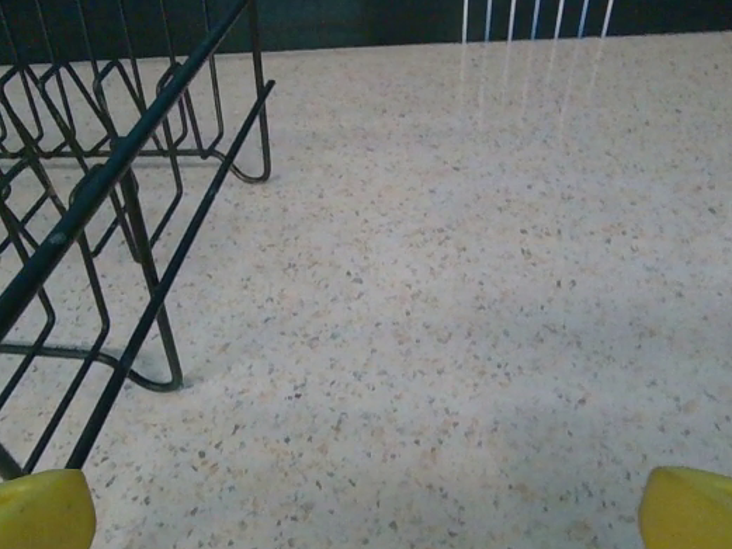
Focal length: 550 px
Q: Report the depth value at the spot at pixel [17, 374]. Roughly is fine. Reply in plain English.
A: It's 0.24 m away.
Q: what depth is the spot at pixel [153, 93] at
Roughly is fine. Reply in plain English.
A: Its depth is about 0.43 m.
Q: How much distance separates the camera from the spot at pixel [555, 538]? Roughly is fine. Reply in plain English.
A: The camera is 0.18 m from the spot at pixel [555, 538].
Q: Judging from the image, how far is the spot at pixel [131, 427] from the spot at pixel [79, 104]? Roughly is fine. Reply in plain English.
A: Just about 0.31 m.
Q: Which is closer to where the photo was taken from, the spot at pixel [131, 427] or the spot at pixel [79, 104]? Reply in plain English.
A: The spot at pixel [131, 427] is closest.
